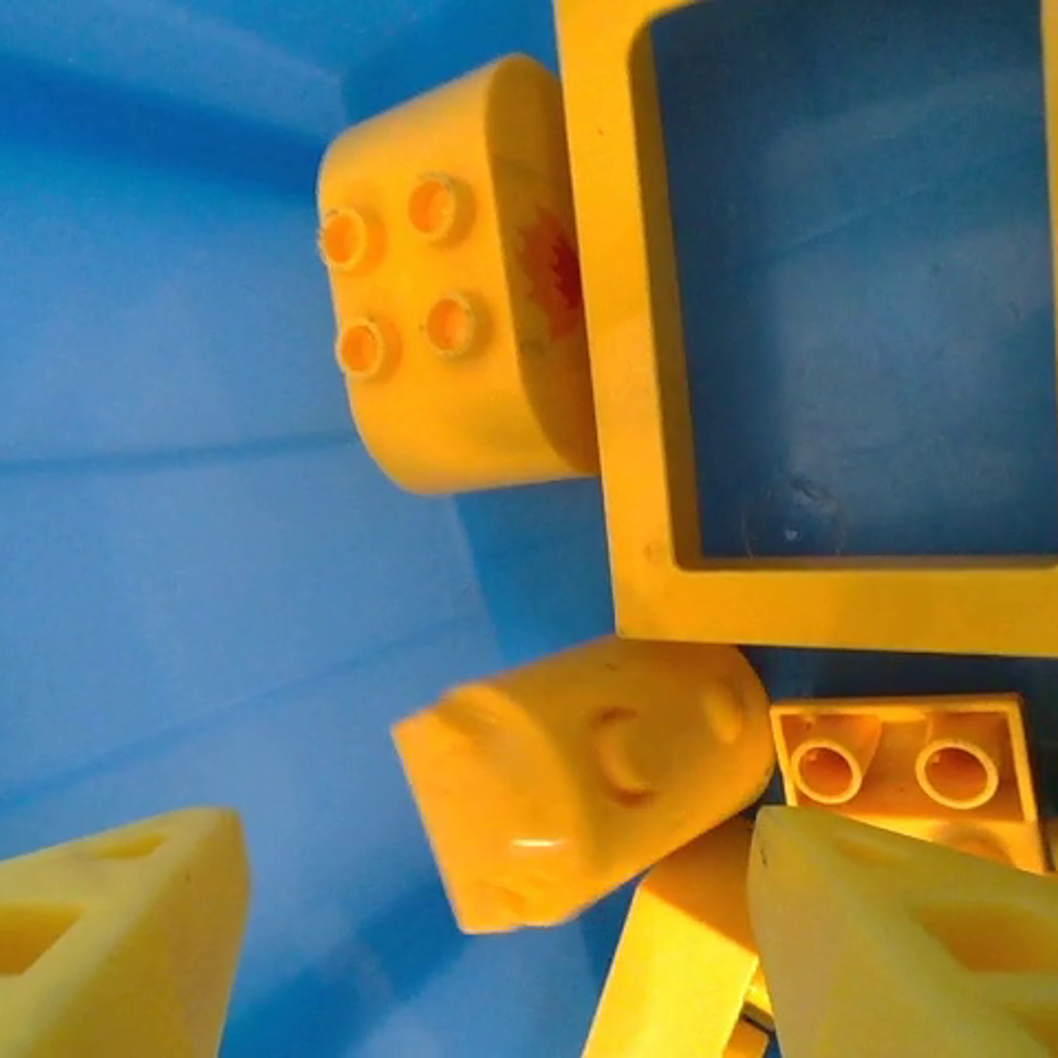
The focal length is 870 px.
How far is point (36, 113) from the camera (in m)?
0.115
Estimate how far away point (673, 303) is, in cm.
12.1
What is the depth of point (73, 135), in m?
0.119
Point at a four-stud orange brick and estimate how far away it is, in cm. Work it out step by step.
Pixel: (441, 287)
Edge pixels: (432, 91), (476, 488)
Size in the image = sqrt((476 - 432)^2 + (488 - 91)^2) = 399 px
True size: about 5.8 cm
Depth = focal length * true size / size in the image = 870 * 5.8 / 399 = 12.6 cm
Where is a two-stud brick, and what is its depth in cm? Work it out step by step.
Pixel: (904, 772)
Edge pixels: (784, 790), (1030, 782)
Size in the image = sqrt((1030 - 784)^2 + (790 - 782)^2) = 246 px
True size: about 3.1 cm
Depth = focal length * true size / size in the image = 870 * 3.1 / 246 = 11.0 cm
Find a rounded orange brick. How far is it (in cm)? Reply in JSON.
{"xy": [574, 772], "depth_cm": 11.0}
